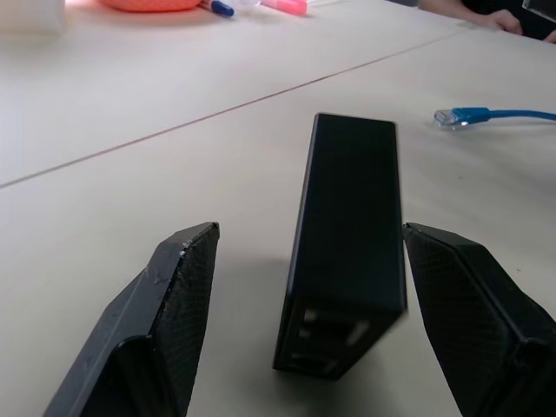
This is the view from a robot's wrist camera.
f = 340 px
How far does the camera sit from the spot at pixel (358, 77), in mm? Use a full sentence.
The estimated depth of the spot at pixel (358, 77) from the camera is 320 mm.

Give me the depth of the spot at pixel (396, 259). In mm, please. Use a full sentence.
The spot at pixel (396, 259) appears at a camera distance of 78 mm.

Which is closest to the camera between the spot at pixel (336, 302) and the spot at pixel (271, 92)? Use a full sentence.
Comparing how far the spot at pixel (336, 302) and the spot at pixel (271, 92) are from the camera, the nearer is the spot at pixel (336, 302).

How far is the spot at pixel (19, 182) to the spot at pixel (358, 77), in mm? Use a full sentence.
The Euclidean distance from the spot at pixel (19, 182) to the spot at pixel (358, 77) measures 277 mm.

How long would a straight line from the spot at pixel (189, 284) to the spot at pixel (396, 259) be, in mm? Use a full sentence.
The direct distance between the spot at pixel (189, 284) and the spot at pixel (396, 259) works out to 47 mm.

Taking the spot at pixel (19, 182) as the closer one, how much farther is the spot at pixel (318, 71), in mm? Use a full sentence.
The additional distance from the camera to the spot at pixel (318, 71), beyond the spot at pixel (19, 182), is 152 mm.

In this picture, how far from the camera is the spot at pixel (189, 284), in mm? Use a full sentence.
The z-distance from the camera to the spot at pixel (189, 284) is 75 mm.

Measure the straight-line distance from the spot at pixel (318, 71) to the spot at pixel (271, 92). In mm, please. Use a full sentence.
Taking depth into account, the spot at pixel (318, 71) and the spot at pixel (271, 92) are 73 mm apart.

